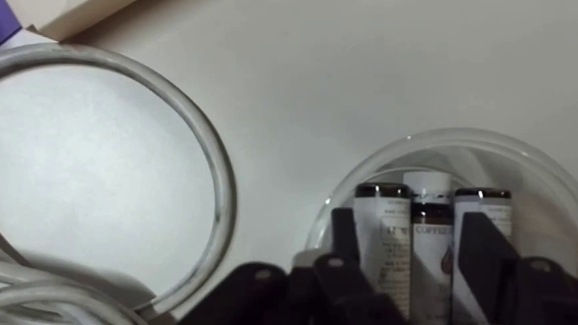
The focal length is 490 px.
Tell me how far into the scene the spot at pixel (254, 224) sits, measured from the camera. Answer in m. 0.240 m
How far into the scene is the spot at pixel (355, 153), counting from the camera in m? 0.243 m
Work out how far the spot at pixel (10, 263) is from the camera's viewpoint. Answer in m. 0.232 m
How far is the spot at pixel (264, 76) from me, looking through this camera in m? 0.245 m
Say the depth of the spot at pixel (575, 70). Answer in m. 0.247 m
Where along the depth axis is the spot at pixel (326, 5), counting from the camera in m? 0.248 m
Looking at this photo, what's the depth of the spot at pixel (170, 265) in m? 0.238 m
